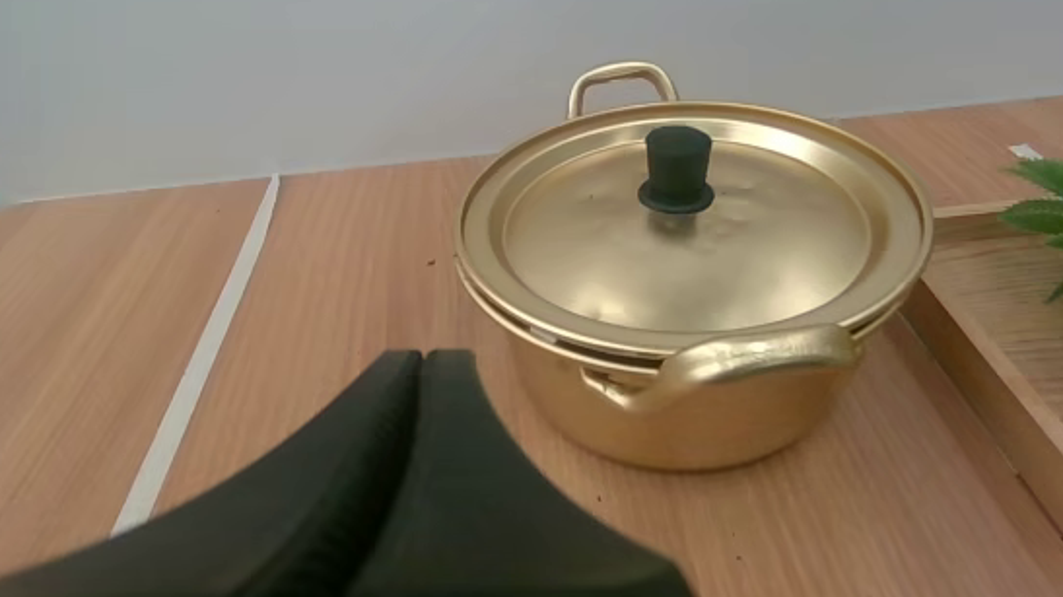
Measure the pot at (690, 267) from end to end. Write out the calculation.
Actual size ≈ 16.6 cm
Opposite edges: (512, 147), (849, 378)
Size in the image = √((849 − 512)² + (378 − 147)²) = 409 px
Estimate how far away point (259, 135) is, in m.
0.487
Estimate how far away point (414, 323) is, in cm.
35.8
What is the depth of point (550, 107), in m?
0.487
